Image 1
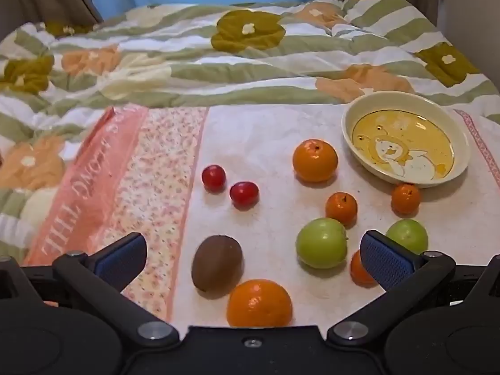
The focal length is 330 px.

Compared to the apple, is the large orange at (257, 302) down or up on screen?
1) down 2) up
1

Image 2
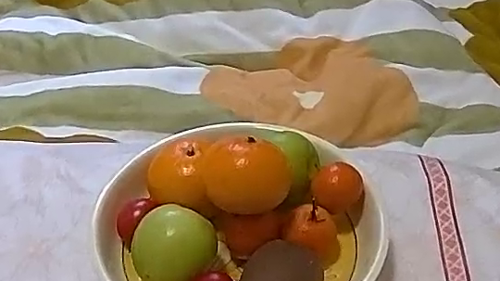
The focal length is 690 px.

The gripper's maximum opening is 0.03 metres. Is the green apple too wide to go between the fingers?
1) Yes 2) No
1

